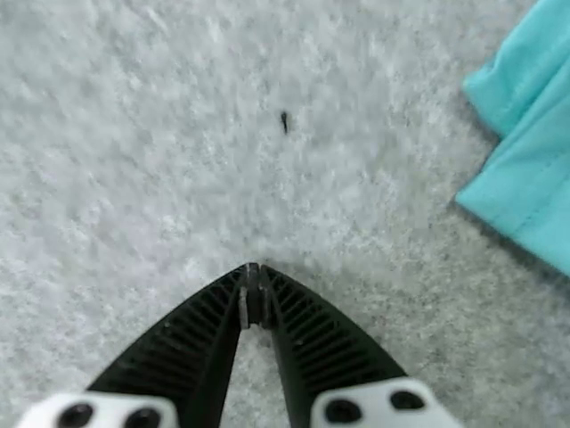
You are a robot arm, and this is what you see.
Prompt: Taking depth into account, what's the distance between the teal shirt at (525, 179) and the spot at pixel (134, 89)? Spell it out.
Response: eleven centimetres

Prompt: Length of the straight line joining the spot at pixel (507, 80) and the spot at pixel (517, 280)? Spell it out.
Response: six centimetres

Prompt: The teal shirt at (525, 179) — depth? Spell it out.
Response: eleven centimetres

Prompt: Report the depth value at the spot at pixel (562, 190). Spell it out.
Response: eleven centimetres

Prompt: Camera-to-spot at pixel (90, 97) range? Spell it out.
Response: twelve centimetres

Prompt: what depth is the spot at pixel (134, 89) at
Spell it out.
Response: twelve centimetres

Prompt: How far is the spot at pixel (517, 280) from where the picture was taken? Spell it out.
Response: twelve centimetres

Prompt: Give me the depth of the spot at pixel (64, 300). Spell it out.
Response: thirteen centimetres

